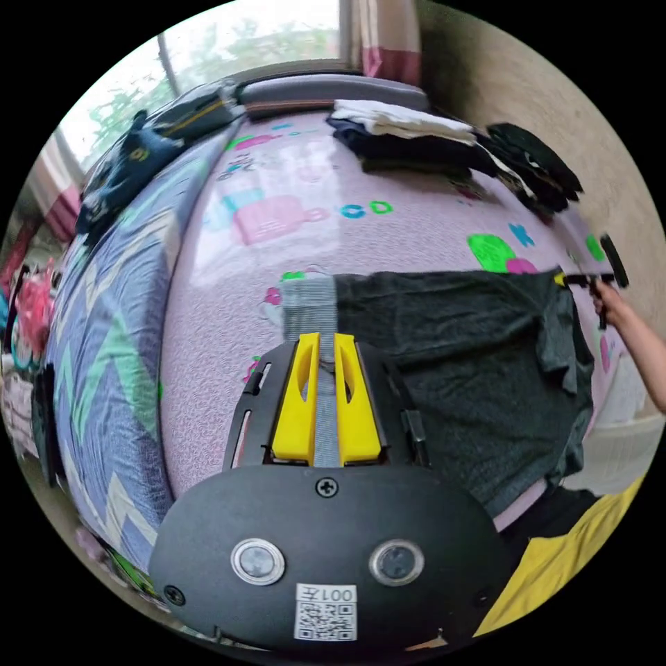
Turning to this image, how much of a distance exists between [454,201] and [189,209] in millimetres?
539

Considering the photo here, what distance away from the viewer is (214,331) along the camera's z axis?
222mm

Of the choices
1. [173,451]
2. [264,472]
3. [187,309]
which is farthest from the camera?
[187,309]

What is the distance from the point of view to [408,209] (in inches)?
11.05

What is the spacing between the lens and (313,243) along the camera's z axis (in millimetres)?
258

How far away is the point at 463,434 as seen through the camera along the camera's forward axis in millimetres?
180

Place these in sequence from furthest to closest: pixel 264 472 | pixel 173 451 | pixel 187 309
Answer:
pixel 187 309
pixel 173 451
pixel 264 472

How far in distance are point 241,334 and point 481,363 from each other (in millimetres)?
299

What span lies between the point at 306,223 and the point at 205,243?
174mm

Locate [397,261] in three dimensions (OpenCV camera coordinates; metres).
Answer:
(0.087, -0.105, 0.248)

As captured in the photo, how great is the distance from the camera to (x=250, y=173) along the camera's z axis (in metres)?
0.326

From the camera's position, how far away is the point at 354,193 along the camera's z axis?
0.293 metres

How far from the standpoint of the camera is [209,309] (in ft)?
0.757

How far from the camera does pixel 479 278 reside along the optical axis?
228 mm

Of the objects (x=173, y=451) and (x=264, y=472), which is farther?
(x=173, y=451)

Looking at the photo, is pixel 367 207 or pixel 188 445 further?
pixel 367 207

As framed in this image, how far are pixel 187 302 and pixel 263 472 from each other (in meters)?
0.281

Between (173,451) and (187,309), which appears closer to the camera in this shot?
(173,451)

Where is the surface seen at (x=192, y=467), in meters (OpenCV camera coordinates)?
(-0.177, 0.161, 0.172)

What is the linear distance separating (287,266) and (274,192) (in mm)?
191

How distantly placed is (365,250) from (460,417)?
0.245 m

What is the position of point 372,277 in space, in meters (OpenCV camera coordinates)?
(0.047, -0.073, 0.229)

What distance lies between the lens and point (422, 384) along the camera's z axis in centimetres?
19.6
